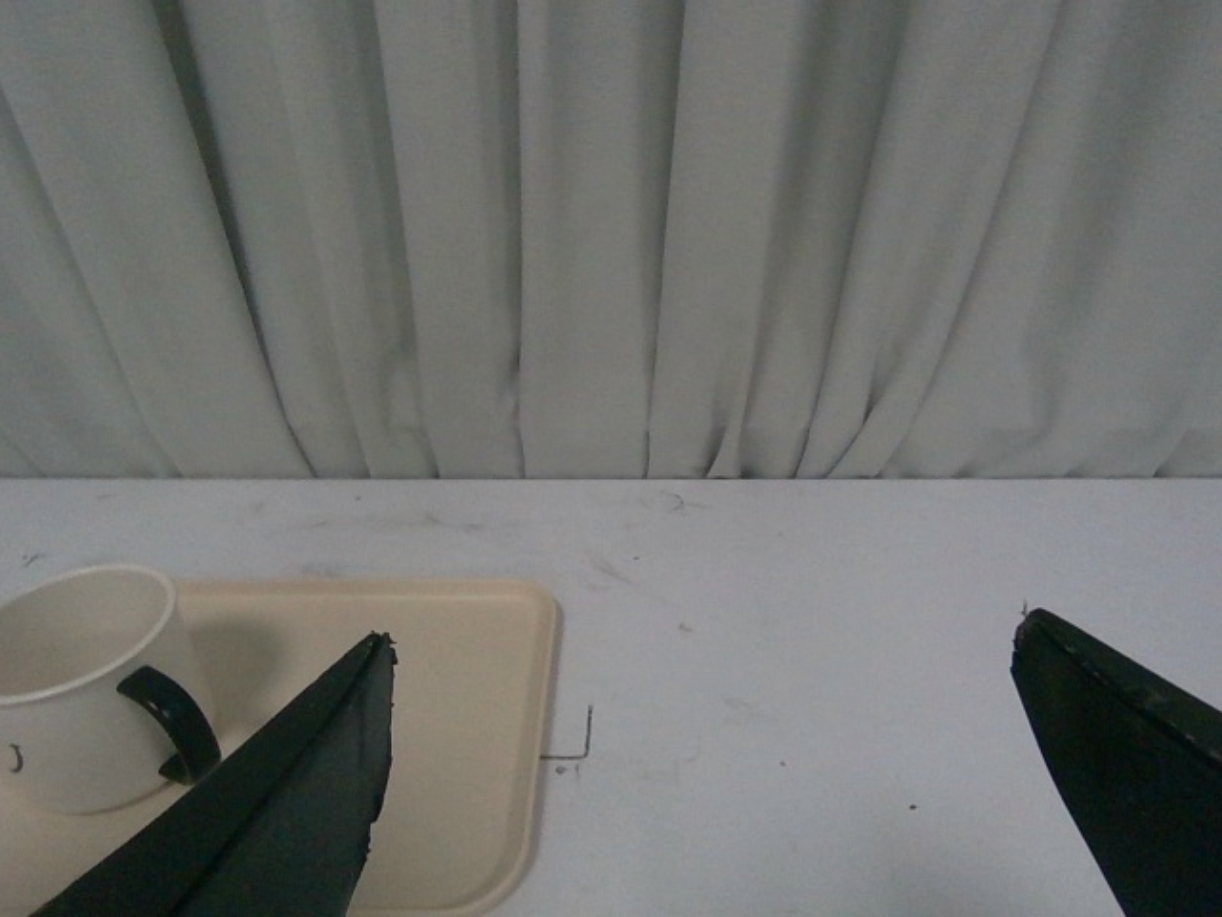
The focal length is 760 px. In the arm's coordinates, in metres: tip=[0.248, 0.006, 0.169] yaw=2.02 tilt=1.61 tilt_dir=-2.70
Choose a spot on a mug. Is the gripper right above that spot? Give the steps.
Mug: at (104, 692)
Where the gripper would land: below the image
Error right in the image: about -0.237 m
Error up in the image: about 0.171 m
Image right, in the arm's axes = (cos(yaw), sin(yaw)) = (cos(2.02), sin(2.02)) = (-0.434, 0.901)
Image up, in the arm's axes = (-sin(yaw), cos(yaw)) = (-0.901, -0.434)
Move = error right * image right + error up * image up = -0.237 * (-0.434, 0.901) + 0.171 * (-0.901, -0.434) = (-0.051, -0.288) m
New position = tip + move = (0.248, 0.006) + (-0.051, -0.288) = (0.197, -0.282) m
Length of the move = sqrt((-0.051)^2 + (-0.288)^2) = 0.292 m
Lined up (within 0.02 m)? 0.292 >= 0.02, so no
